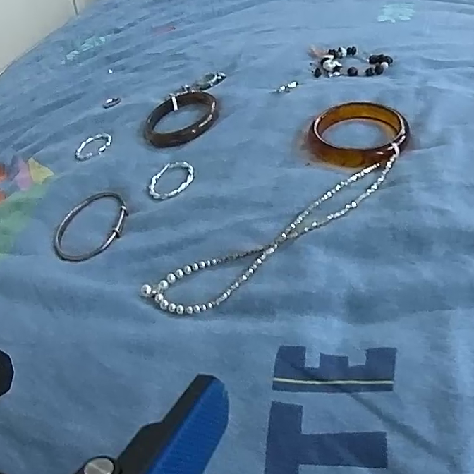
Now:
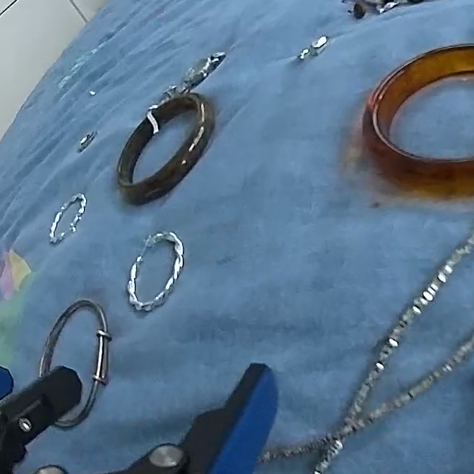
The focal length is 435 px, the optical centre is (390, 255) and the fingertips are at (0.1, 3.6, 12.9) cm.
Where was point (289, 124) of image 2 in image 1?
[268, 123]
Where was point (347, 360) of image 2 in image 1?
[283, 218]
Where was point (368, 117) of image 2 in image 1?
[312, 127]
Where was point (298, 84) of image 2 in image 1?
[276, 104]
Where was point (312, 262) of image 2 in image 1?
[273, 181]
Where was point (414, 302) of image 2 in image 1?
[317, 200]
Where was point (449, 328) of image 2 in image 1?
[331, 209]
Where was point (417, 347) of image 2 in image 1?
[315, 215]
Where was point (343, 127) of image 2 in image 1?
[298, 129]
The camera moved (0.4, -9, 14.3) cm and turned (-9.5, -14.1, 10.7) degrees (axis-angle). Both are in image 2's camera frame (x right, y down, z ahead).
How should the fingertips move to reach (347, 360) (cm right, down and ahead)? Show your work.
Match in image 1: (283, 218)
Lens distortion: small
Corrected for the turn = (283, 218) rotated by (9.5, 14.1, -10.7) degrees = (379, 157)
Disparity in y = 157 - 360 = -203 px
Pixels from centre = 157 - 255 = -98 px
Depth = (focal length · move down - pixels from centre · move ahead) / disparity = (435 · (-9) - (-98) · 14.3) / (-203) = (-3915 - (-1401.4)) / (-203) = -2513.6 / (-203) = 12.4 cm
Right of the camera = (x - centre x) · depth / focal length = (347 - 390) · 12.4 / 435 = -1.2 cm
Down from the camera = (y - centre y) · depth / focal length = (360 - 255) · 12.4 / 435 = 3.0 cm
From the fingertips = (right, down, depth) - fingertips = (-1.2, 3.0, 12.4) - (0.1, 3.6, 12.9) = (-1.3, -0.6, -0.5) cm
Between the fingers? yes
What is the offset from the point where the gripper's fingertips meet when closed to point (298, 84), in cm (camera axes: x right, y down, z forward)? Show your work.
Match in image 1: (276, 104)
Lens distortion: too large to triangulate
Estimated depth ≈ 19.9 cm
Right of the camera ≈ -4.5 cm
Down from the camera ≈ -8.4 cm
From the fingertips = (right, down, depth) - fingertips = (-4.5, -8.4, 19.9) - (0.1, 3.6, 12.9) = (-4.6, -12.0, 7.0) cm
Between the fingers? no
